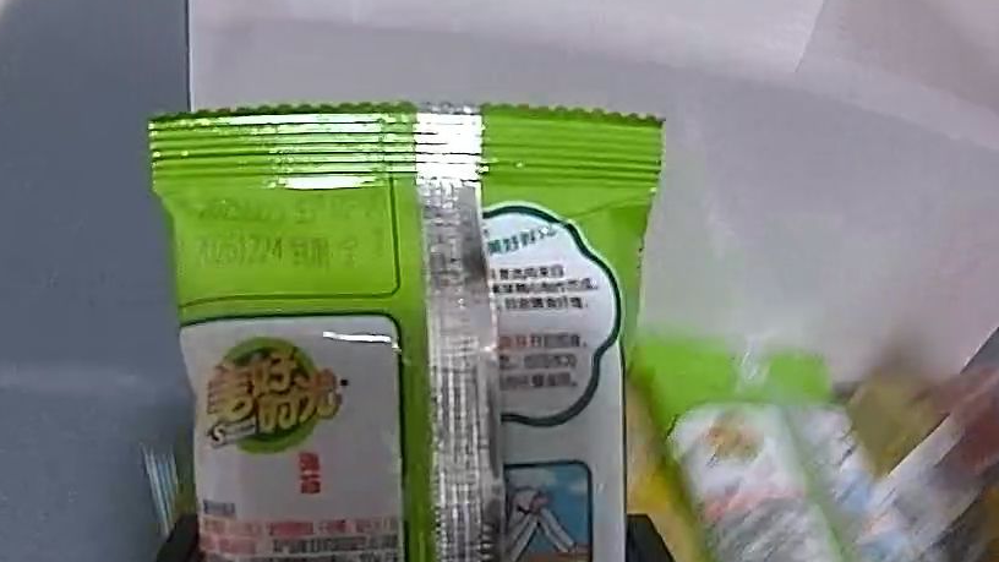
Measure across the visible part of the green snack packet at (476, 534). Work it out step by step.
Physical size ≈ 5.7 cm
Edges: (202, 553), (624, 524)
Size in pixels = sqrt((624 - 202)^2 + (553 - 524)^2) = 423 px
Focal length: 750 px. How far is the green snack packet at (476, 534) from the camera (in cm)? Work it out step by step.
Depth = focal length * physical size / size in pixels = 750 * 5.7 / 423 = 10.1 cm
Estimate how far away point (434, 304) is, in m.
0.10
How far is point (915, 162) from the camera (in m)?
0.16
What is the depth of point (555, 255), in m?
0.10
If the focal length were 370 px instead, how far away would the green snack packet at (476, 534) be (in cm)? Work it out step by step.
Depth = focal length * physical size / size in pixels = 370 * 5.7 / 423 = 5.0 cm
